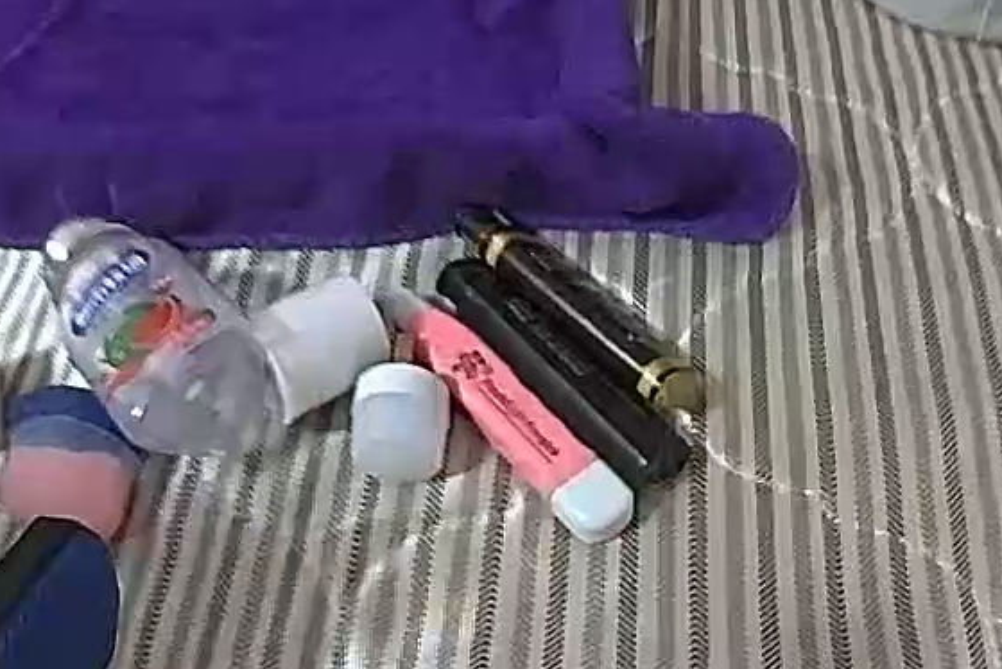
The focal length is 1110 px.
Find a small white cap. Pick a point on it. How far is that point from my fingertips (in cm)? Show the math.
Where the fingertips would meet: pixel (598, 518), depth: about 12.9 cm
Small white cap: pixel (400, 415), depth: about 25.6 cm
Ahead = object depth - fingertip depth = 25.6 - 12.9 = 12.7 cm
Right of the fingertips: about -4.6 cm
Down from the fingertips: about 1.1 cm
Total distance = sqrt(ahead^2 + right^2 + down^2) = sqrt(12.7^2 + (-4.6)^2 + 1.1^2) = 13.6 cm
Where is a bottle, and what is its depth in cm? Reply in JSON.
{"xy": [171, 357], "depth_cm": 23.8}
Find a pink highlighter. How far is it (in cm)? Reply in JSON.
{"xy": [540, 447], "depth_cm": 25.9}
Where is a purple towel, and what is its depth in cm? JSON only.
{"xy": [319, 18], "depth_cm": 37.8}
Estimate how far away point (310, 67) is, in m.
0.362
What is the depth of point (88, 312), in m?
0.257
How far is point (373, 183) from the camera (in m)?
0.298
